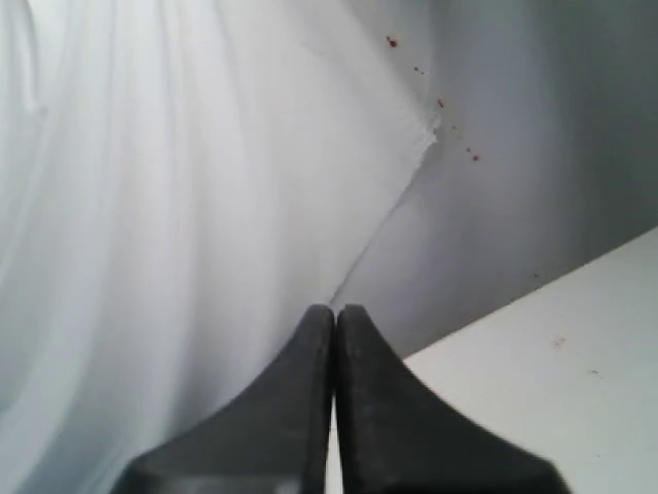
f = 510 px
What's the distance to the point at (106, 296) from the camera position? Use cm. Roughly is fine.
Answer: 99
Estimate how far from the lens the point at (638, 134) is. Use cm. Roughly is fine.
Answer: 85
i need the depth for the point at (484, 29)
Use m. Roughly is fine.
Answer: 0.82
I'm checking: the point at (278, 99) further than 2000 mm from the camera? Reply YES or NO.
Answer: NO
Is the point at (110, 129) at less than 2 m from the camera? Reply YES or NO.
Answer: YES
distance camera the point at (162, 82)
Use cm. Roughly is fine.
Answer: 88
